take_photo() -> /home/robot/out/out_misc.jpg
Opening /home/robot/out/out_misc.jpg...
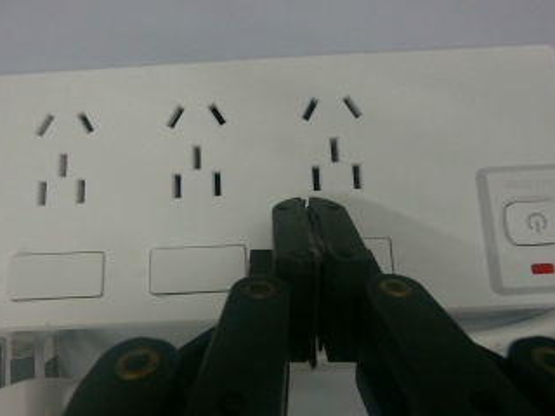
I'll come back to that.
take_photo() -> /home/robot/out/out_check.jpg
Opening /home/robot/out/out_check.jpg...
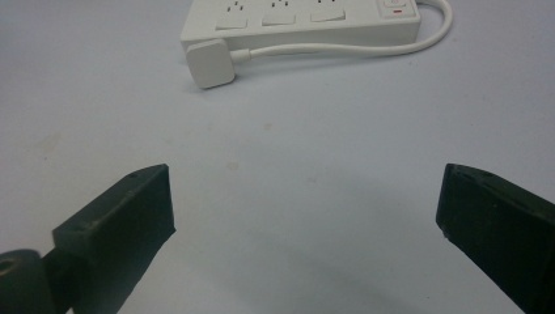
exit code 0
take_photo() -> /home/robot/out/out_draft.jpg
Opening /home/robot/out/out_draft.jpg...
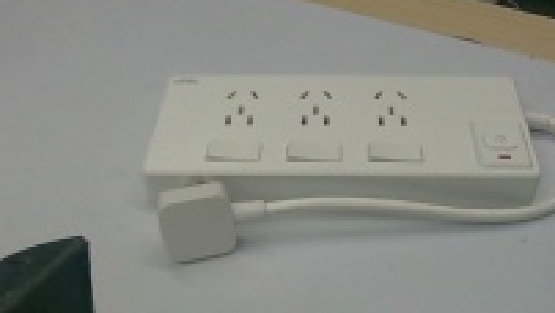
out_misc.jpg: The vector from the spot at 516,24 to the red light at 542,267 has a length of 4.1 in.
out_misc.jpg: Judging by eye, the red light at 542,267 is 4.3 in from the camera.
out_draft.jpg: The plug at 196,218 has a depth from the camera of 11.6 in.
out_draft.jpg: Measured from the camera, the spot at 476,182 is 12.1 in away.
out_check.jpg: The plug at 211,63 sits 9.3 in from the camera.
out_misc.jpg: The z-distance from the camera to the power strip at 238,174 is 4.7 in.
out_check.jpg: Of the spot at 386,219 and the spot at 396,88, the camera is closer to the spot at 386,219.
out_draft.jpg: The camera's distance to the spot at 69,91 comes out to 16.6 in.
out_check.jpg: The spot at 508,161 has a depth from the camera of 7.1 in.
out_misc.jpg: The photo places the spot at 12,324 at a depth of 4.4 in.
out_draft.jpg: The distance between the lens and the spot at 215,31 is 18.3 in.
